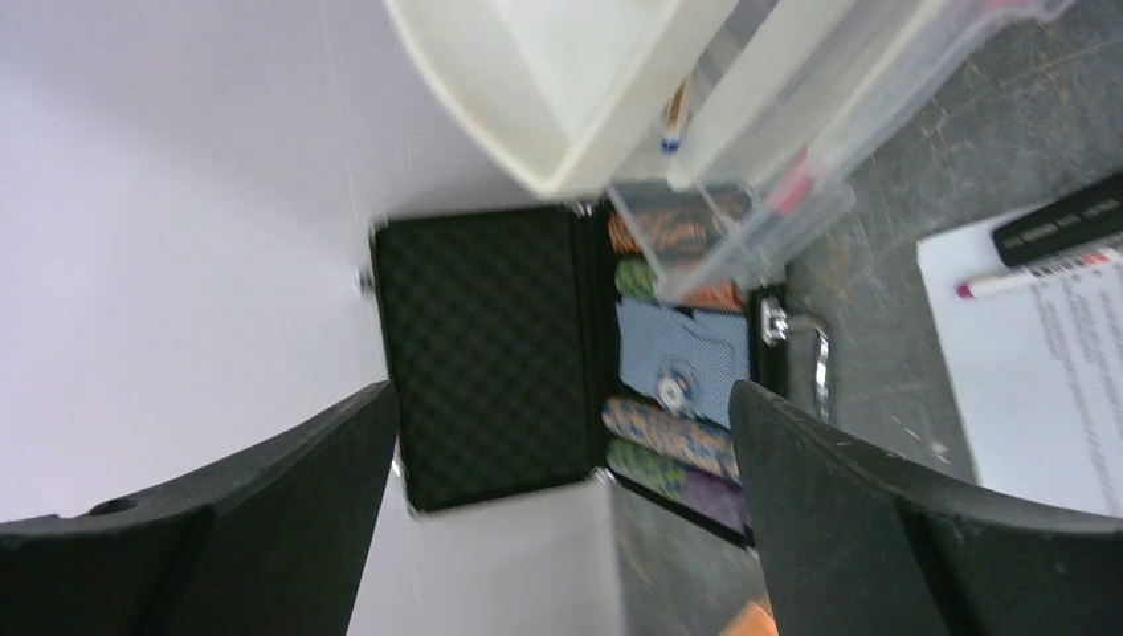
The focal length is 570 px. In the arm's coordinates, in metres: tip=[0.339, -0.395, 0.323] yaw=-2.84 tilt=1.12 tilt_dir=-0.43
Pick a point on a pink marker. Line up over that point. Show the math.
Pink marker: at (1023, 277)
Spot straight below the gripper: (1017, 280)
Gap right in the picture ≈ 0.001 m
Gap up in the picture ≈ 0.002 m
Picture right, in the arm's axes = (cos(yaw), sin(yaw)) = (cos(-2.84), sin(-2.84)) = (-0.955, -0.297)
Picture up, in the arm's axes = (-sin(yaw), cos(yaw)) = (0.297, -0.955)
Move = gap right × picture right + gap up × picture up = 0.001 × (-0.955, -0.297) + 0.002 × (0.297, -0.955) = (0.000, -0.002) m
Target = tip + move = (0.339, -0.395) + (0.000, -0.002) = (0.339, -0.397) m
Distance to move = √(0.000² + (-0.002)²) = 0.002 m
Lined up to begin with (within 0.02 m)? 0.002 < 0.02, so yes
